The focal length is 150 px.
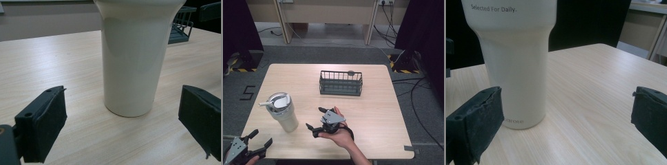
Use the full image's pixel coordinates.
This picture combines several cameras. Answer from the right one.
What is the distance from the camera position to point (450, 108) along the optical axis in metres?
0.24

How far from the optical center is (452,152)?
0.173ft

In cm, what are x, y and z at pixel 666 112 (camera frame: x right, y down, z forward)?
(5.2, 1.4, 7.2)

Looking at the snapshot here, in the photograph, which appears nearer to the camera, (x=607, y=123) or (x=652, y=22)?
(x=607, y=123)

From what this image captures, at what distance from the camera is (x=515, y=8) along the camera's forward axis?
12.6 centimetres

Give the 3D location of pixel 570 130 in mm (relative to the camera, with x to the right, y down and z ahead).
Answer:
(20, 72, 225)

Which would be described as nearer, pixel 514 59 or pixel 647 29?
pixel 514 59

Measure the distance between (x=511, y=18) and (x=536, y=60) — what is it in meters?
0.06

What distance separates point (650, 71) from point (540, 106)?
35.0 cm

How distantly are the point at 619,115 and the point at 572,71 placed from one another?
166mm

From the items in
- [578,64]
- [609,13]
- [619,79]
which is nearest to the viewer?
[619,79]

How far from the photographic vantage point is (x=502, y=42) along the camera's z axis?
14.5 centimetres

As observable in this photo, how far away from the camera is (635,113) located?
9.3cm

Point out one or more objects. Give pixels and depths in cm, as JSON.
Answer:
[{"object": "tumbler", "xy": [513, 62], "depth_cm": 16.0}]

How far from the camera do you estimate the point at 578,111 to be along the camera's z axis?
260 mm

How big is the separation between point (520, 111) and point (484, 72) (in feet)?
0.69

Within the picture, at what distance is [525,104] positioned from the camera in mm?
195

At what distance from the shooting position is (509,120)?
209 mm
